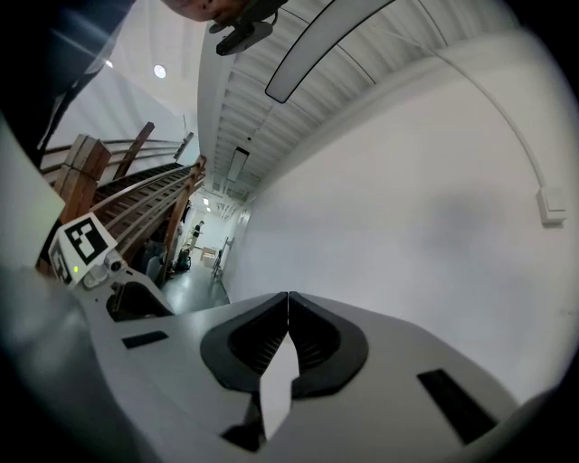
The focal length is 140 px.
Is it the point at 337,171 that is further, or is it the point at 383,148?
the point at 337,171

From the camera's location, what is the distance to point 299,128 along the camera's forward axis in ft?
4.63

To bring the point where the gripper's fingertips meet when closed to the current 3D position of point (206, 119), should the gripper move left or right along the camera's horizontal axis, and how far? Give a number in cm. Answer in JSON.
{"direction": "left", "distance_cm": 100.2}

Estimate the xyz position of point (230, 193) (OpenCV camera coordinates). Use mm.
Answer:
(-1754, -1022, 3785)

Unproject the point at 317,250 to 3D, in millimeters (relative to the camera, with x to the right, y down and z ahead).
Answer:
(153, 125, 748)

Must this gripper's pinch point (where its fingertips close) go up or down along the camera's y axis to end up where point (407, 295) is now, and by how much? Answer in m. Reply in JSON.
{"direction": "down", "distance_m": 0.155}

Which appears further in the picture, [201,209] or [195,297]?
[201,209]

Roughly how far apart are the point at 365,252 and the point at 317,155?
37.38 inches

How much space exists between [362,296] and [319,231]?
1.380 feet

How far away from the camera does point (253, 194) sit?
295.8cm

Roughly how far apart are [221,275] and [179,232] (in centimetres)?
149.0

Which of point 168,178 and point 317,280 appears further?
point 168,178

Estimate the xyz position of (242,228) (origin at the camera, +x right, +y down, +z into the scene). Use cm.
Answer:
(-94.2, -0.4, 266.9)

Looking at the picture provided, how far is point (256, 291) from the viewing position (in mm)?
1252

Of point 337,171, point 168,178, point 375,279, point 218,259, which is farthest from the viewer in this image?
point 218,259

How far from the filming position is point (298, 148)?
1.58 metres

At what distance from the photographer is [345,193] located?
69.8 cm

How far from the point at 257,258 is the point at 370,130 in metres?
1.53

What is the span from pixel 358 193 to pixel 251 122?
5.463 feet

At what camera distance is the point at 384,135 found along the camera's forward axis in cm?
55.1

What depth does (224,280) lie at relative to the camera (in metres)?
2.73

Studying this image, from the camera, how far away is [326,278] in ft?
2.07

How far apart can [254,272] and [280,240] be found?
560 mm

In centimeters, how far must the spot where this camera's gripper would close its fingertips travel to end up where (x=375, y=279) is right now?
47.4

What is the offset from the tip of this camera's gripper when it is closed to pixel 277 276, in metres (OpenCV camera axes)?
(-0.089, 0.318, 0.918)

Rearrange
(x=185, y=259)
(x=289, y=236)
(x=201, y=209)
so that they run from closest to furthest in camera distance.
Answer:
(x=289, y=236) < (x=185, y=259) < (x=201, y=209)

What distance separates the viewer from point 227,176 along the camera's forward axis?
8.046 ft
